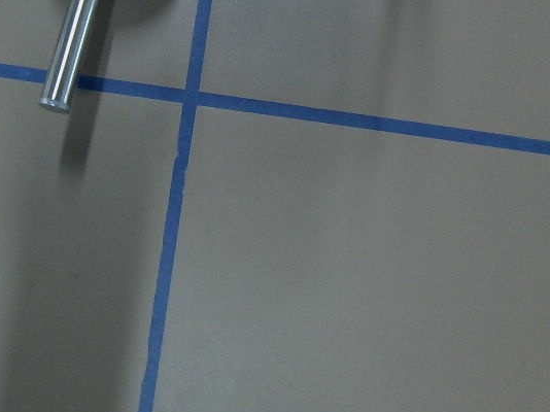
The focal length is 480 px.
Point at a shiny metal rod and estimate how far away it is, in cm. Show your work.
Position in the image: (61, 78)
Edges: (61, 33), (86, 40)
Span in the image = √((86 − 61)² + (40 − 33)²) = 26 px
Real span ≈ 1.5 cm
Depth = focal length × real span / span in the image = 480 × 1.5 / 26 = 27.7 cm
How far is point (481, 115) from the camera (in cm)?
34.9
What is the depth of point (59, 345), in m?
0.337
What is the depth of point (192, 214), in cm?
34.2
